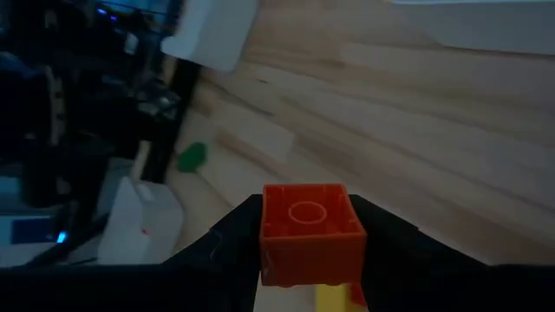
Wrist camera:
Prompt: I want to know how far the point at (316,250) is from the camera. Use cm. Answer in a sentence.
Response: The camera's distance to the point at (316,250) comes out to 8.3 centimeters.

Prompt: Work out how far the point at (199,205) is from the camera's viewpoint. Use cm. Answer in a sentence.
Response: The point at (199,205) has a depth from the camera of 48.1 centimeters.

Prompt: Is the point at (240,17) less than 20 centimeters away from where the picture was taken?
Response: No

Prompt: what depth is the point at (381,213) at
Use cm. Answer in a sentence.
Response: Relative to the camera, the point at (381,213) sits at a depth of 8.7 centimeters.

